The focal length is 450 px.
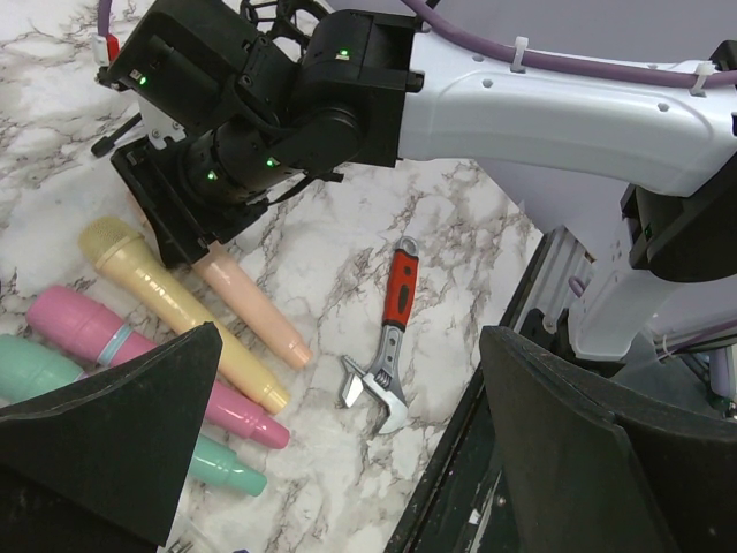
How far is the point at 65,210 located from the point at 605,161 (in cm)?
44.4

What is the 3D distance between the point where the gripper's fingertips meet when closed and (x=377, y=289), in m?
0.41

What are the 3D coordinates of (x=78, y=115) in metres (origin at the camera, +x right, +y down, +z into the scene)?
(-0.295, -0.167, 0.449)

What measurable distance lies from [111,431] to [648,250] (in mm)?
336

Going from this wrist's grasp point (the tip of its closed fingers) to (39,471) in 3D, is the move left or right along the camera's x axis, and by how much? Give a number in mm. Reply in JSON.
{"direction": "left", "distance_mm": 44}

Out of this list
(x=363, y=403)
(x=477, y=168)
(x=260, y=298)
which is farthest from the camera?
(x=477, y=168)

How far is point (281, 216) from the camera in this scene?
20.72 inches

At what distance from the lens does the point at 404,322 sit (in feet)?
1.78

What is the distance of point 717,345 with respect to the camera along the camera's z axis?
29.76 inches

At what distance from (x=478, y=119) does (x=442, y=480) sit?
16.03 inches

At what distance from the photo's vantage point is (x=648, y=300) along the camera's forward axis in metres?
0.39

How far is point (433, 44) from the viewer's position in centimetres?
24.8

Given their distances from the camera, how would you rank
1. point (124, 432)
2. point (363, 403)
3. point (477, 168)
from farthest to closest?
point (477, 168)
point (363, 403)
point (124, 432)

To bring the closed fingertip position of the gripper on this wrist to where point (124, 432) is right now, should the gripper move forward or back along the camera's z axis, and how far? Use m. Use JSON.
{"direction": "back", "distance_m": 0.058}

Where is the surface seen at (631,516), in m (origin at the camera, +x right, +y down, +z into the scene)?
(0.039, 0.035, 0.066)

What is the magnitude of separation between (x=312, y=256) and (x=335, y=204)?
0.09 m

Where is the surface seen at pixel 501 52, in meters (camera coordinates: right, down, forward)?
(0.071, -0.125, 0.243)

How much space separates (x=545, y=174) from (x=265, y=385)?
0.59m

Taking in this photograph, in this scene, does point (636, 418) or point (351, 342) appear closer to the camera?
point (636, 418)

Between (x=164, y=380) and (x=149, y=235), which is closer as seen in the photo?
(x=164, y=380)

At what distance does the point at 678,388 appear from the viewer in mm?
800

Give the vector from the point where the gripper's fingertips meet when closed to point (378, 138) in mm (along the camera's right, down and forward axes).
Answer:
(10, -101, 111)

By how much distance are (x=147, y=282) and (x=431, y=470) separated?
13.96 inches

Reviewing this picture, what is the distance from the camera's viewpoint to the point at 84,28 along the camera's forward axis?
0.49m

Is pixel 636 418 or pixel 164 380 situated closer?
pixel 636 418

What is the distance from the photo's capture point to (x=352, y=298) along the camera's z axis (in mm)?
534

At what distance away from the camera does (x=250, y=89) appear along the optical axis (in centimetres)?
25.3
